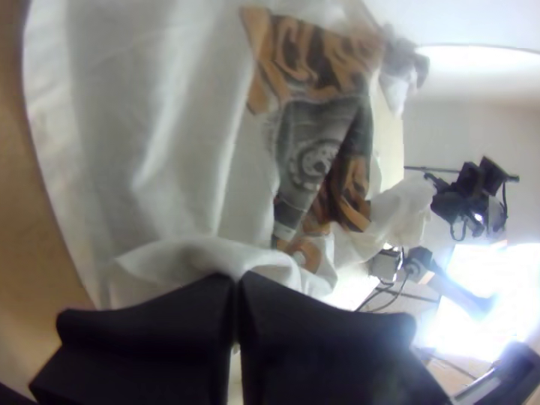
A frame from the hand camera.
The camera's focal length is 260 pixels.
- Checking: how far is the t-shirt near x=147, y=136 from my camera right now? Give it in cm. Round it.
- 14 centimetres
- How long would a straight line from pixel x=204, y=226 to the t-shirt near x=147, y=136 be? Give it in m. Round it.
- 0.07 metres
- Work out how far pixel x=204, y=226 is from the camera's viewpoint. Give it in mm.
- 171 millimetres
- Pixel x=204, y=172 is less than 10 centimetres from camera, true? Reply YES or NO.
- NO
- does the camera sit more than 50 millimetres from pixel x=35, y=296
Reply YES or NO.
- YES
